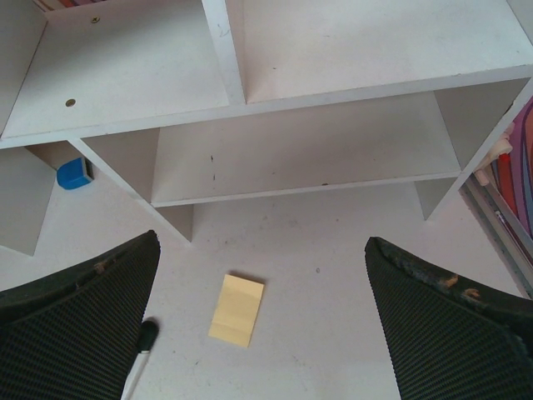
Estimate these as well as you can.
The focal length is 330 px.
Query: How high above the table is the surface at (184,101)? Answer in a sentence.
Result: It's 24.8 cm up.
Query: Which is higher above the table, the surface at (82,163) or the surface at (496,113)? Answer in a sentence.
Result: It's the surface at (496,113).
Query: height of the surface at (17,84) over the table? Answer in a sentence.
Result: It's 25.2 cm up.
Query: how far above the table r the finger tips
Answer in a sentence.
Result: I'd estimate 27.2 cm.
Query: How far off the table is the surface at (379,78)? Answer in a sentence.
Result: Its height is 24.8 cm.
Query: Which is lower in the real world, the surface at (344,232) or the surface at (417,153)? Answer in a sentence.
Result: The surface at (344,232) is lower.
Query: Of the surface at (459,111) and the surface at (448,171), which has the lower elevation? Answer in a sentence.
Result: The surface at (448,171) is lower.
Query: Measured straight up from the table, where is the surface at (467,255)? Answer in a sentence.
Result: It's 0.0 cm up.
